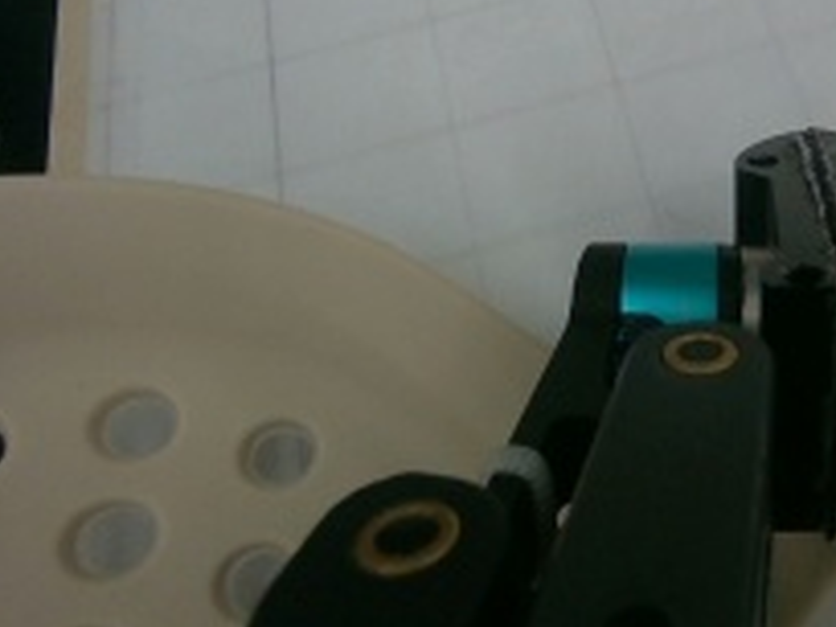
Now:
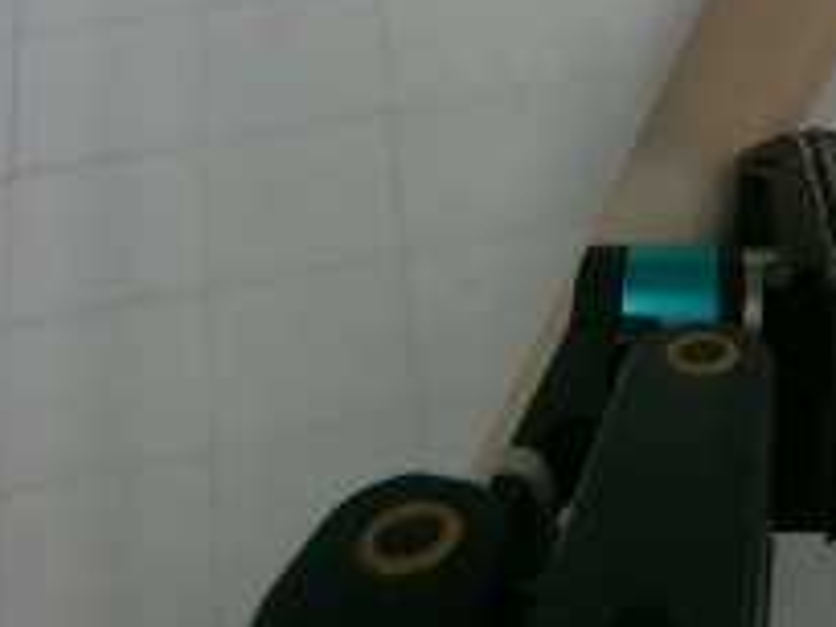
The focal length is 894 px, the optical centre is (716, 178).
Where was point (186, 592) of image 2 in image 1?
[587, 63]
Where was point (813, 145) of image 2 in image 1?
on the gripper
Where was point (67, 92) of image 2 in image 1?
out of view
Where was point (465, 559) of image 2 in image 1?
on the gripper
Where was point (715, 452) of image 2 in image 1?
on the gripper
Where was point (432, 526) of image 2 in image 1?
on the gripper
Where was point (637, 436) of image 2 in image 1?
on the gripper
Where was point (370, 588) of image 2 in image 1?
on the gripper
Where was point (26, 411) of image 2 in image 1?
out of view
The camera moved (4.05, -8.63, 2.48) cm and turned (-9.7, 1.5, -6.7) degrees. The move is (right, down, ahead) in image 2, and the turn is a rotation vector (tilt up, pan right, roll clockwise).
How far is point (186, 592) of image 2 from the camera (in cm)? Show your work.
Same point in image 1: (587, 63)
Lens distortion: small
Without the rotation = (587, 63) rotated by (9.7, -1.5, 6.7) degrees = (582, -113)
Disparity in y = -113 - 592 = -705 px
Pixels from centre = -113 - 178 = -291 px
Depth = (focal length * move down - pixels from centre * move ahead) / disparity = (894 * (-8.63) - (-291) * 2.48) / (-705) = (-7715.22 - (-721.68)) / (-705) = -6993.54 / (-705) = 9.9 cm
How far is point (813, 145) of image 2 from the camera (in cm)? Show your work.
Same point in image 1: it moves with the camera, so can't triangulate
Estimated depth ~ 8.9 cm
